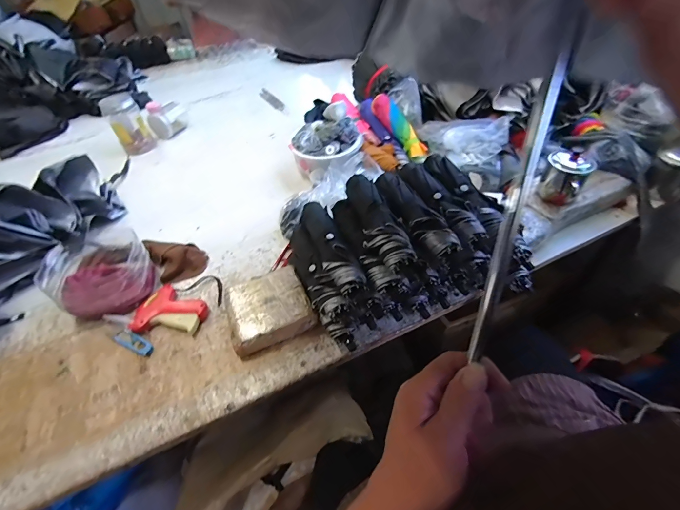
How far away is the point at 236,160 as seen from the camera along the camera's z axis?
1023 millimetres

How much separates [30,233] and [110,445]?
47.4 cm

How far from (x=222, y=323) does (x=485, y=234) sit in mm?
473

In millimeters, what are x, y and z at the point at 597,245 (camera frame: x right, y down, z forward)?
(787, -29, 1016)

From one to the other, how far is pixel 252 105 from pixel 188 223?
68.2 centimetres

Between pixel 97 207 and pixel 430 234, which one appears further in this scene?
pixel 97 207

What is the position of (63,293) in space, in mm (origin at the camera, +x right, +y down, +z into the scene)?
(-515, 71, 617)

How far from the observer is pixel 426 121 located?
35.50 inches

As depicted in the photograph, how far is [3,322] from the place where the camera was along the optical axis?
0.64 m

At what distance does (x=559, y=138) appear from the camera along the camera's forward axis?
0.78 metres

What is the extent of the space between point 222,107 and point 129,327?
0.98m

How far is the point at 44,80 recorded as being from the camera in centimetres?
123.3

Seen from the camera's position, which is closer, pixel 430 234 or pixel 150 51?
pixel 430 234

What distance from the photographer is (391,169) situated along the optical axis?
814 millimetres

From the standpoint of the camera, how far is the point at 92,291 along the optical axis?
0.62 m

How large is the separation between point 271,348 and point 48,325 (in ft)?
1.47

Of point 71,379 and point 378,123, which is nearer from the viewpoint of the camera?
point 71,379

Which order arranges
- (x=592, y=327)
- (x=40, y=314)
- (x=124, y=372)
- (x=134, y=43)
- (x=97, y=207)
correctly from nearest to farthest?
(x=124, y=372), (x=40, y=314), (x=97, y=207), (x=592, y=327), (x=134, y=43)

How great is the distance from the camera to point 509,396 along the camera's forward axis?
0.51 metres

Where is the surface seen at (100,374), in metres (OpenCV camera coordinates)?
(-0.400, 0.199, 0.555)

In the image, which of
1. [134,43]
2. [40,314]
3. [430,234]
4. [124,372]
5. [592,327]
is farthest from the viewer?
[134,43]

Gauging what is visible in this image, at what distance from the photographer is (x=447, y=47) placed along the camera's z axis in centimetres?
48.8

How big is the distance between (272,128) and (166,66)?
102.2 cm
